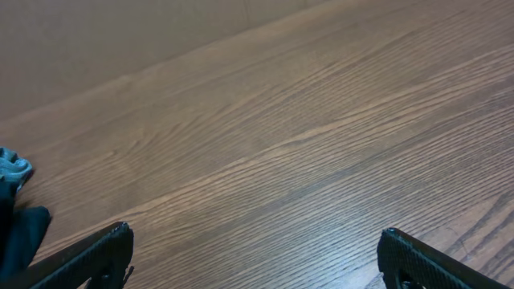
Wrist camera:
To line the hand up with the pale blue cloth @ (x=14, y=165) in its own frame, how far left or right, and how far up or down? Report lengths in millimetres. 335mm left and 110mm down
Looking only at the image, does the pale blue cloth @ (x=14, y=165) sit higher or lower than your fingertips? Higher
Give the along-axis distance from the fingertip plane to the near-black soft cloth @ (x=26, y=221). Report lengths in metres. 0.145m
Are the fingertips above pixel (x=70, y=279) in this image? Yes
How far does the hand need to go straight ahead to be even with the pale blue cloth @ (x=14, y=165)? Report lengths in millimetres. 236mm
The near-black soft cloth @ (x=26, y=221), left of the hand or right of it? Left
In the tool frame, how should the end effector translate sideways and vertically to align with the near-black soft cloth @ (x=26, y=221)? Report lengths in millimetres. 253mm left and 127mm down
